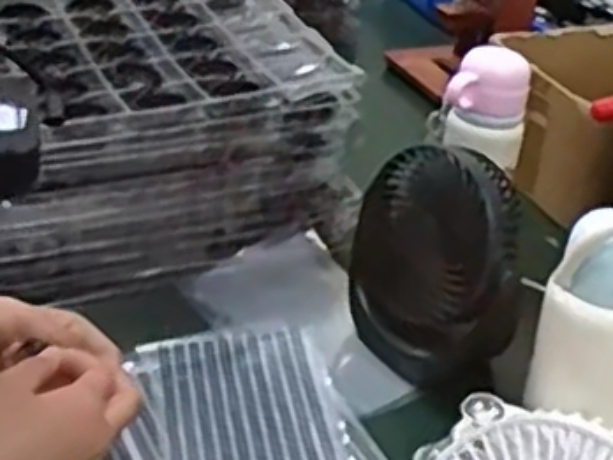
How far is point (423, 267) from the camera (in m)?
0.80
